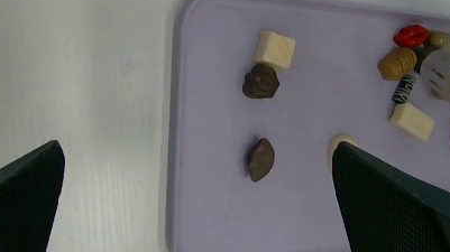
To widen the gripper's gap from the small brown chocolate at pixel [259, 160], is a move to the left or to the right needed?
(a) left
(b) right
(a)

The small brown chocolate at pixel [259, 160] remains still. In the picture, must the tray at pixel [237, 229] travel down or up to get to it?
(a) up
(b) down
(a)

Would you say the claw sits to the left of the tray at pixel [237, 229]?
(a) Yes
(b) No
(a)

